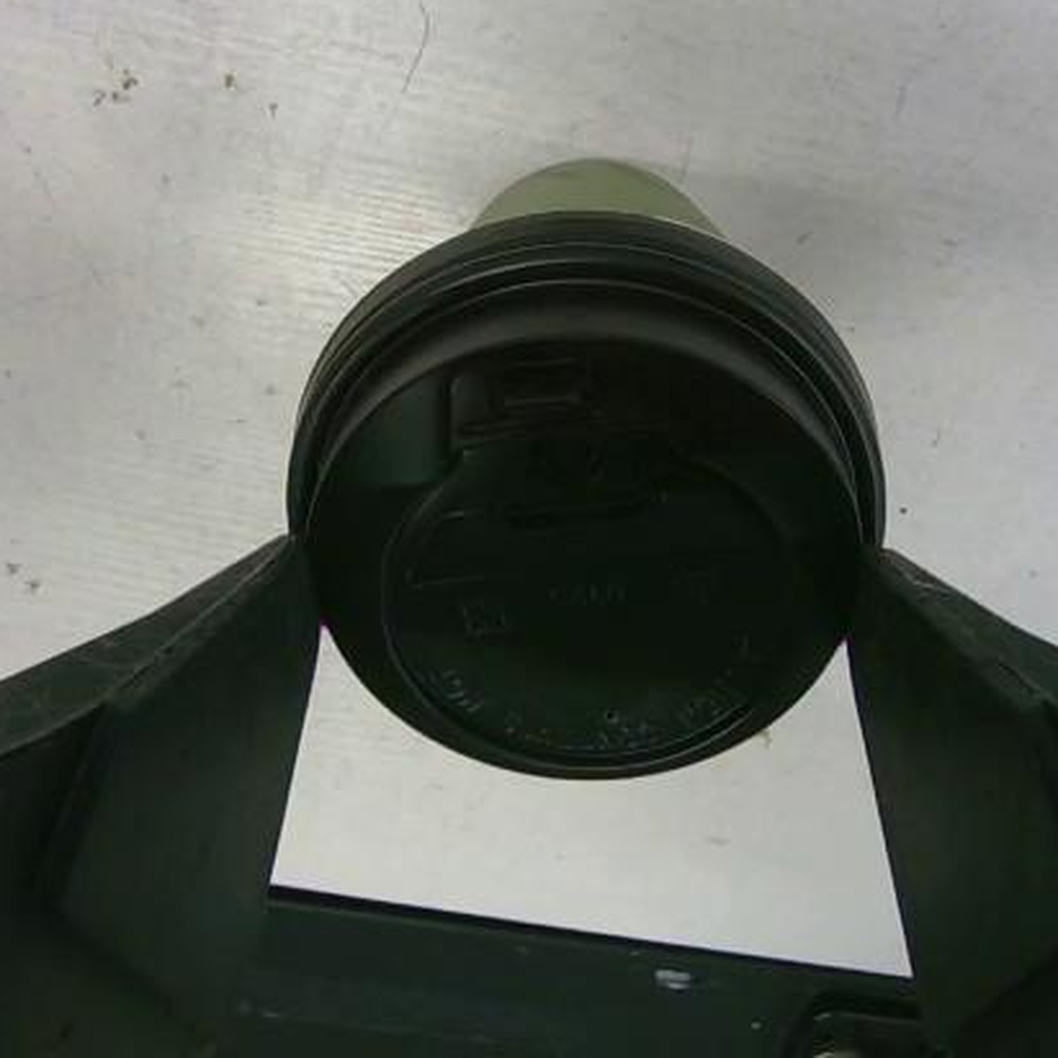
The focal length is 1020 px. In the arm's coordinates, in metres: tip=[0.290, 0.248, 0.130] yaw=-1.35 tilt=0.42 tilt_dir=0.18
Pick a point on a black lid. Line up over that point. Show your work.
Black lid: at (583, 531)
Going straight down, the gripper lands at: (582, 564)
Offset right in the picture ≈ -0.001 m
Offset up in the picture ≈ 0.011 m
Picture right, in the arm's axes = (cos(yaw), sin(yaw)) = (cos(-1.35), sin(-1.35)) = (0.219, -0.976)
Picture up, in the arm's axes = (-sin(yaw), cos(yaw)) = (0.976, 0.219)
Move = offset right × picture right + offset up × picture up = -0.001 × (0.219, -0.976) + 0.011 × (0.976, 0.219) = (0.011, 0.003) m
Target = tip + move = (0.290, 0.248) + (0.011, 0.003) = (0.301, 0.251) m
Length of the move = √(0.011² + 0.003²) = 0.011 m
Lined up already (within 0.02 m)? 0.011 < 0.02, so yes
